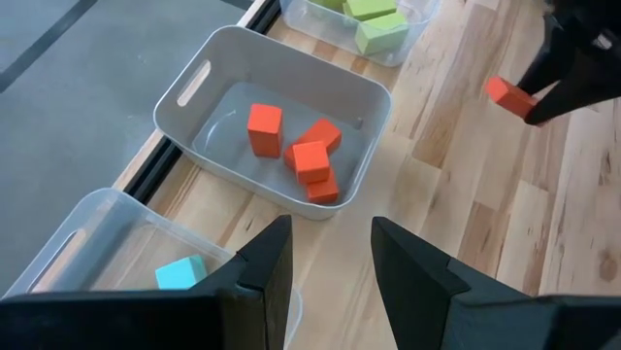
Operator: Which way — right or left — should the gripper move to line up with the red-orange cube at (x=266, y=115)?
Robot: left
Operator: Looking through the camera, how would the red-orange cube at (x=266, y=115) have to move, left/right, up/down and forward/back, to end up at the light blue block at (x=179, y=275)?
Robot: 0.065 meters to the left, 0.141 meters down, 0.045 meters back
